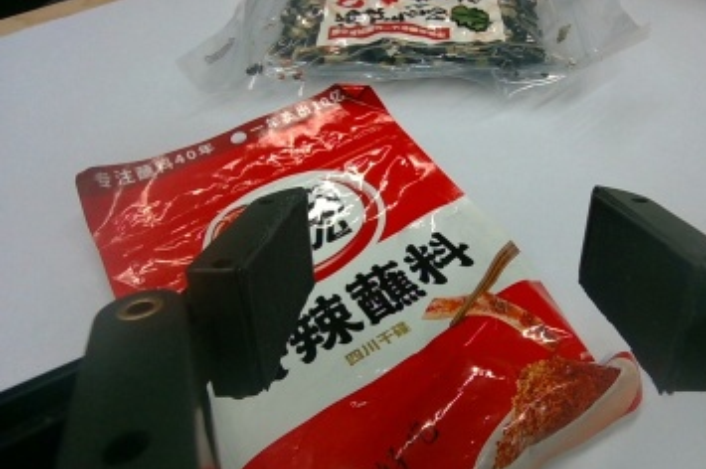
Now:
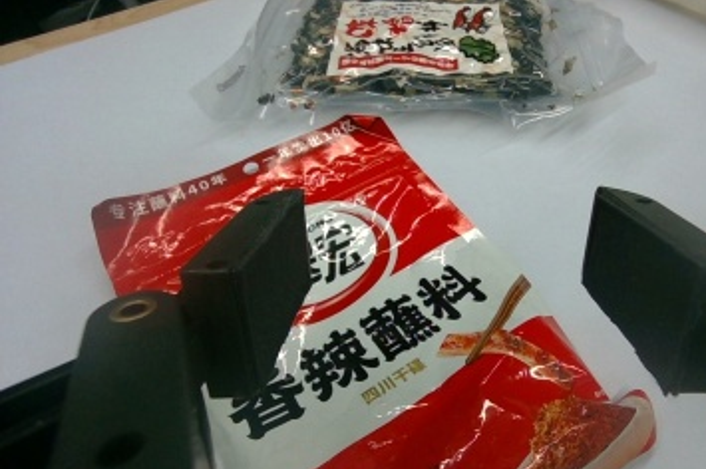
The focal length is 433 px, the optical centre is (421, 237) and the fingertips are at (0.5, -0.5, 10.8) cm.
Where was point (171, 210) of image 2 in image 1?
[157, 179]
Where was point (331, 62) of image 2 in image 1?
[321, 32]
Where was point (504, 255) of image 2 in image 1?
[493, 222]
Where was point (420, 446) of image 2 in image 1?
[402, 405]
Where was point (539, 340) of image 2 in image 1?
[526, 304]
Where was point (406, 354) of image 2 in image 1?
[391, 318]
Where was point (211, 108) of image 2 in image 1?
[200, 79]
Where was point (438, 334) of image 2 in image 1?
[424, 299]
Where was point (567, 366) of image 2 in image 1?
[552, 328]
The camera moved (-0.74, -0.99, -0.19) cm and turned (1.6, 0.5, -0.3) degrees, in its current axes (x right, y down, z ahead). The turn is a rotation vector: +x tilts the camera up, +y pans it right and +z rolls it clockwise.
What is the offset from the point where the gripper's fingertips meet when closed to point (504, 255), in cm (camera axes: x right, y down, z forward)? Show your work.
In image 1: (493, 222)
Lens distortion: small
Corrected for the turn = (493, 222) rotated by (-1.6, -0.5, 0.3) degrees = (489, 234)
Shift in y = 234 - 255 = -21 px
Pixels from centre = 234 - 237 = -3 px
Depth = (focal length * move down - pixels from centre * move ahead) / shift = (433 * (-0.99) - (-3) * (-0.19)) / (-21) = (-428.67 - 0.57) / (-21) = -429.24 / (-21) = 20.4 cm
Right of the camera = (x - centre x) * depth / focal length = (504 - 421) * 20.4 / 433 = 3.9 cm
Down from the camera = (y - centre y) * depth / focal length = (255 - 237) * 20.4 / 433 = 0.8 cm
From the fingertips = (right, down, depth) - fingertips = (3.9, 0.8, 20.4) - (0.5, -0.5, 10.8) = (3.4, 1.3, 9.6) cm
Between the fingers? no
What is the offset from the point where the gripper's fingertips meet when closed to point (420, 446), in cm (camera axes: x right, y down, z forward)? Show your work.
In image 1: (402, 405)
Lens distortion: small
Corrected for the turn = (402, 405) rotated by (-1.6, -0.5, 0.3) degrees = (397, 419)
Shift in y = 419 - 446 = -27 px
Pixels from centre = 419 - 237 = 182 px
Depth = (focal length * move down - pixels from centre * move ahead) / shift = (433 * (-0.99) - 182 * (-0.19)) / (-27) = (-428.67 - (-34.58)) / (-27) = -394.09 / (-27) = 14.6 cm
Right of the camera = (x - centre x) * depth / focal length = (420 - 421) * 14.6 / 433 = 0.0 cm
Down from the camera = (y - centre y) * depth / focal length = (446 - 237) * 14.6 / 433 = 7.0 cm
From the fingertips = (right, down, depth) - fingertips = (0.0, 7.0, 14.6) - (0.5, -0.5, 10.8) = (-0.5, 7.5, 3.8) cm
Between the fingers? no
